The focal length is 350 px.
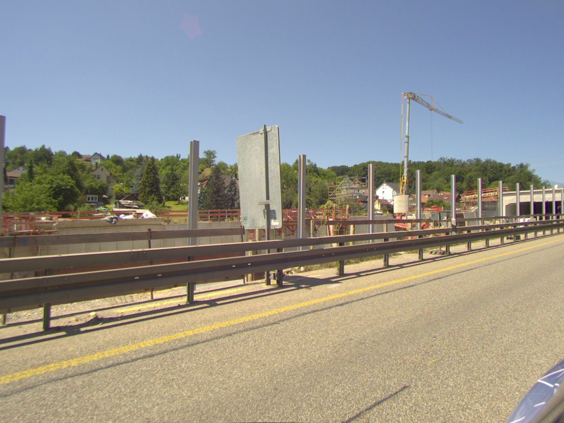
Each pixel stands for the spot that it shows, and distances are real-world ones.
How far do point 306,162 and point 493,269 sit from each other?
775 cm

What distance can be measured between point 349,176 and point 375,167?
46639 millimetres

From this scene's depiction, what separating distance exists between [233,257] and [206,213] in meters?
29.0

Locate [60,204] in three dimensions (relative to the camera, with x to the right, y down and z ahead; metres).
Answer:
(-41.94, -1.31, 64.50)

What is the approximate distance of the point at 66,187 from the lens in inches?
2570

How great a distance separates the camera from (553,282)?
7450 millimetres

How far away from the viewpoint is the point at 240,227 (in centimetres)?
723

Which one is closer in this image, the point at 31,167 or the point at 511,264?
the point at 511,264

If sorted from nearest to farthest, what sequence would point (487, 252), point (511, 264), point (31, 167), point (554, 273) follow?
point (554, 273), point (511, 264), point (487, 252), point (31, 167)

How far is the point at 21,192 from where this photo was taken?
52.9 metres

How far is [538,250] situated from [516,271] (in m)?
5.85

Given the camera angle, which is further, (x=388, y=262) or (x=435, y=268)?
(x=388, y=262)

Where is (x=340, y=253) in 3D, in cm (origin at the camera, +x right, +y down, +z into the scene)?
(131, 90, 793)

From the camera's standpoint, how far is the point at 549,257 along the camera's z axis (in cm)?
1130

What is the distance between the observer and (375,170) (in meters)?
17.9

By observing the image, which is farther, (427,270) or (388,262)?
(388,262)

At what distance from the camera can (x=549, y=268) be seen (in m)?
9.20

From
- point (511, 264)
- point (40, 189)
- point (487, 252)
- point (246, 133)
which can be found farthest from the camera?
point (40, 189)

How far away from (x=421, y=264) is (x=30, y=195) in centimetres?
6290

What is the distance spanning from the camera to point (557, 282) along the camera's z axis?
7451 millimetres

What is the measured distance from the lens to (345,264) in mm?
9952

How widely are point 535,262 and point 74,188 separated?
76430 mm

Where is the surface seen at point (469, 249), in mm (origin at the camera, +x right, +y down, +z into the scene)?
(7102, 1383, 13629)
